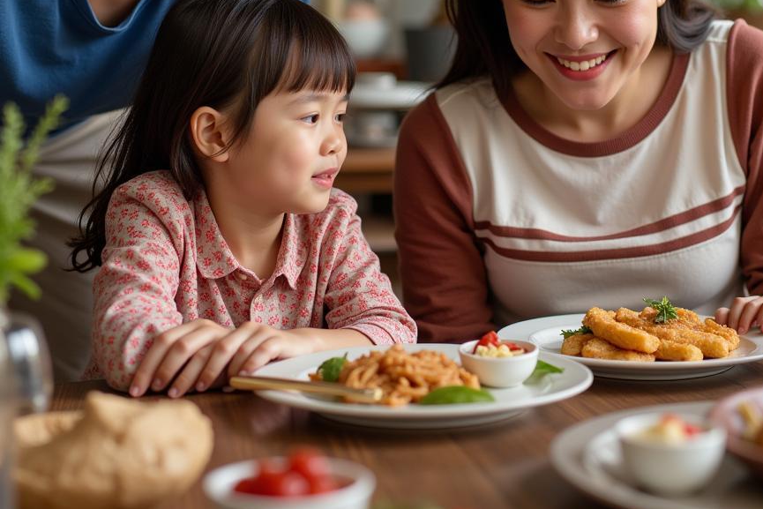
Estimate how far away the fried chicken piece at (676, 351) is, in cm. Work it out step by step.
Edges: (657, 350), (703, 355)
Real size ≈ 5.2 cm
Apparent size = sqrt((703 - 657)^2 + (355 - 350)^2) = 46 px
Focal length ≈ 1190 px
Depth = focal length * real size / apparent size = 1190 * 5.2 / 46 = 134.5 cm
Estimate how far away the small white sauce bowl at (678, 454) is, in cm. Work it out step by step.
Edges: (618, 453), (724, 453)
Real size ≈ 7.9 cm
Apparent size = 724 - 618 = 106 px
Depth = focal length * real size / apparent size = 1190 * 7.9 / 106 = 88.7 cm
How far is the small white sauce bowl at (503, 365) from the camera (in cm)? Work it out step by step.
Edges: (459, 358), (538, 358)
Real size ≈ 8.0 cm
Apparent size = 538 - 459 = 79 px
Depth = focal length * real size / apparent size = 1190 * 8.0 / 79 = 120.5 cm
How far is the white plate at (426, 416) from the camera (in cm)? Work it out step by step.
Edges: (260, 372), (592, 372)
Real size ≈ 31.5 cm
Apparent size = 592 - 260 = 332 px
Depth = focal length * real size / apparent size = 1190 * 31.5 / 332 = 112.9 cm
